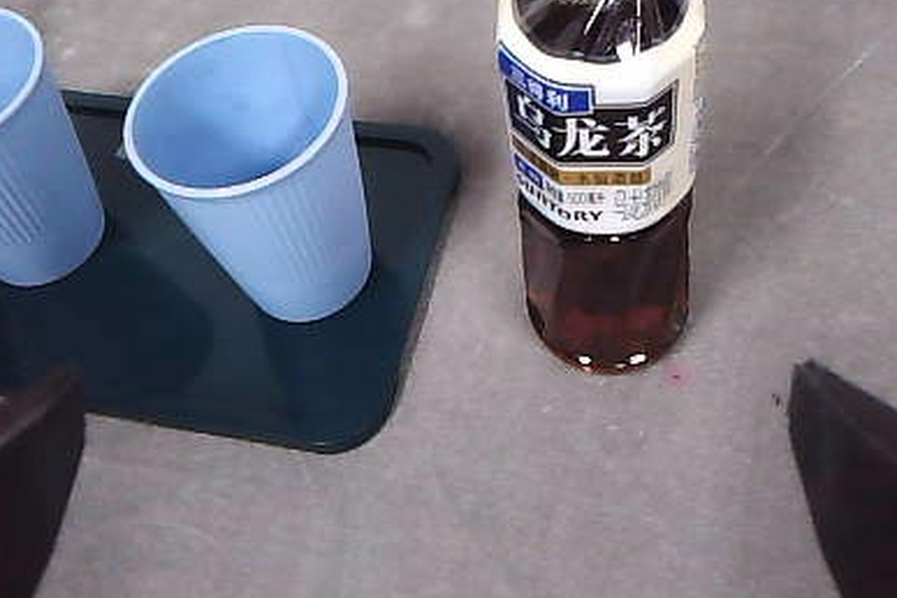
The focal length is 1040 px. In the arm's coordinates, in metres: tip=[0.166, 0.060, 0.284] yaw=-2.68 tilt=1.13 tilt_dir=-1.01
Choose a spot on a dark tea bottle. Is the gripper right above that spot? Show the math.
Dark tea bottle: pixel (603, 119)
Spot straight below the gripper: below the picture
Gap right in the picture: about 0.026 m
Gap up in the picture: about 0.141 m
Picture right, in the arm's axes = (cos(yaw), sin(yaw)) = (cos(-2.68), sin(-2.68)) = (-0.895, -0.445)
Picture up, in the arm's axes = (-sin(yaw), cos(yaw)) = (0.445, -0.895)
Move = gap right * picture right + gap up * picture up = 0.026 * (-0.895, -0.445) + 0.141 * (0.445, -0.895) = (0.039, -0.138) m
New position = tip + move = (0.166, 0.060) + (0.039, -0.138) = (0.205, -0.078) m
Length of the move = sqrt(0.039^2 + (-0.138)^2) = 0.143 m
Lined up (within 0.02 m)? 0.143 >= 0.02, so no
